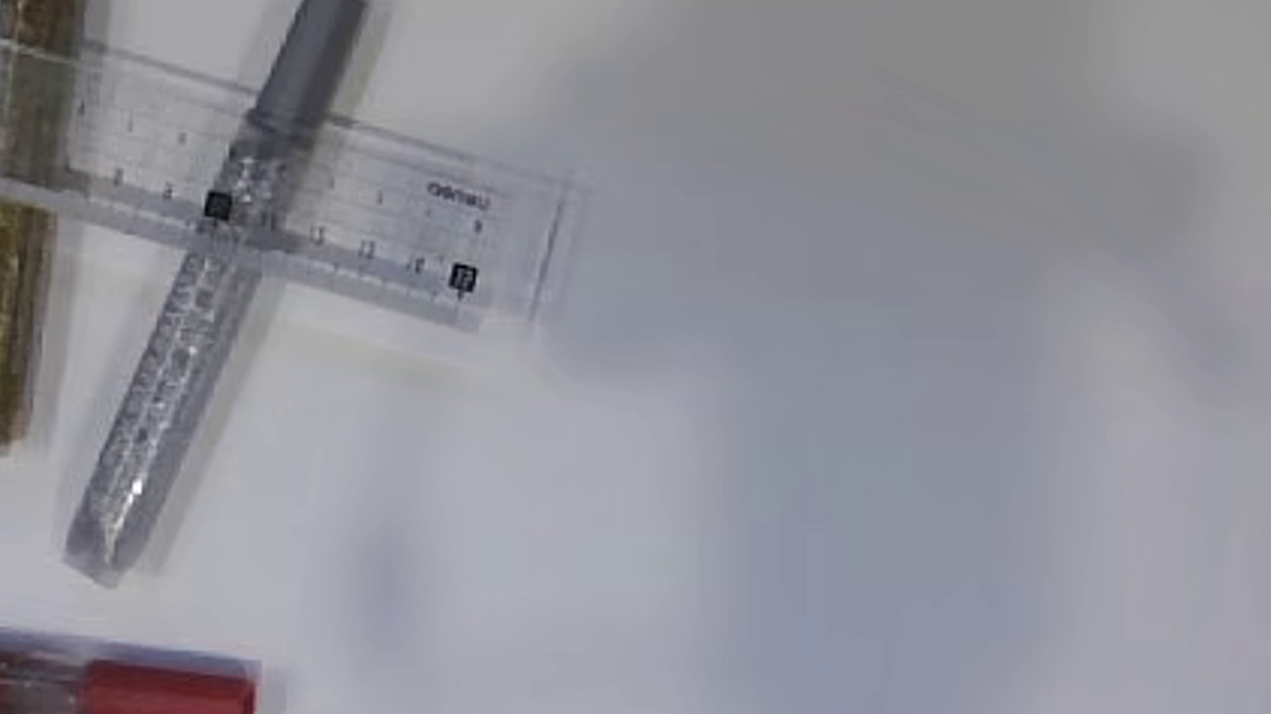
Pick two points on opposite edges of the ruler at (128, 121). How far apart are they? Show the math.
Physical size ≈ 3.5 cm
Opposite edges: (100, 224), (146, 61)
Size in the image = sqrt((146 - 100)^2 + (224 - 61)^2) = 169 px
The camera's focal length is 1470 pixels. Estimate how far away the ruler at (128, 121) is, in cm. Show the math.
Depth = focal length * physical size / size in the image = 1470 * 3.5 / 169 = 30.4 cm
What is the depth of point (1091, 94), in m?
0.313
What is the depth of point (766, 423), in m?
0.317
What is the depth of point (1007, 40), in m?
0.312
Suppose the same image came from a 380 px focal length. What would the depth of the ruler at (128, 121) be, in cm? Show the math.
Depth = focal length * physical size / size in the image = 380 * 3.5 / 169 = 7.9 cm
